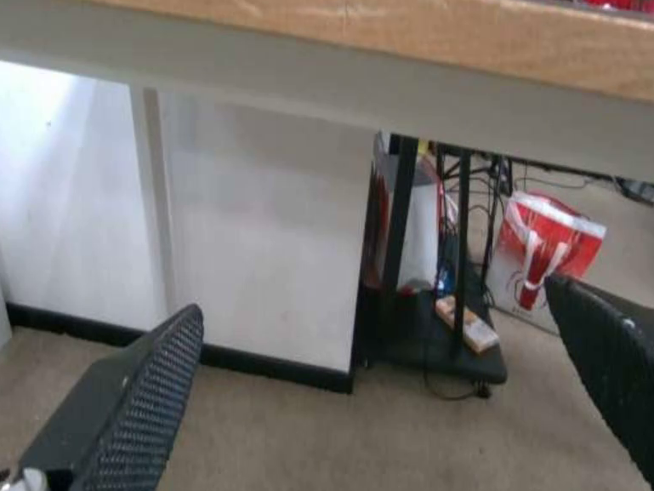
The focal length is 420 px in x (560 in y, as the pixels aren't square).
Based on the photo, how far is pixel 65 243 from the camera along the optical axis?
3.285ft

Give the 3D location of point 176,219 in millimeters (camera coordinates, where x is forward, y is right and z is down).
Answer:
(940, -336, -41)

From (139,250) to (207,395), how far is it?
303mm

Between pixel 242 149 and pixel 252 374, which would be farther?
pixel 252 374

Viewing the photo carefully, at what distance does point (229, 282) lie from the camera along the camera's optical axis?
0.98m

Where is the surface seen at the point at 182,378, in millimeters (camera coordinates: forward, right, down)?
(108, -38, 26)

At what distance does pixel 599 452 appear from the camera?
98.5 centimetres

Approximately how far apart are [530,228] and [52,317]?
1.38 metres

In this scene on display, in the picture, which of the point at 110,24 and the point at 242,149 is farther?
the point at 242,149

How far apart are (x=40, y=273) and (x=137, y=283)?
25.3cm

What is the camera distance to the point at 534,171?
2.66m

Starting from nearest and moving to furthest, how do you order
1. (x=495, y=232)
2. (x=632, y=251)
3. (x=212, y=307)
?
(x=212, y=307), (x=495, y=232), (x=632, y=251)

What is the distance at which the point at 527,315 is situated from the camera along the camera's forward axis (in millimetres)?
1354

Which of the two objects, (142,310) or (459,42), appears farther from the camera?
(142,310)

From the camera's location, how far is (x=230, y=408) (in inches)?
38.17

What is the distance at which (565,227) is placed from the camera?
1.26 m

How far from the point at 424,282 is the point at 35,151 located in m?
0.98

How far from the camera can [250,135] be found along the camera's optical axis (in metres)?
0.86

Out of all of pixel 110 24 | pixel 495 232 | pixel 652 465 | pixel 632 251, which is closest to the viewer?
pixel 652 465

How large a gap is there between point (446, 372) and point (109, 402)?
3.493 feet

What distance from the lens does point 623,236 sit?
2070 millimetres

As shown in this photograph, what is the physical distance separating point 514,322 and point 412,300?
0.40m

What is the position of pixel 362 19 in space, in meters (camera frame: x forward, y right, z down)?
(0.161, 0.014, -0.064)
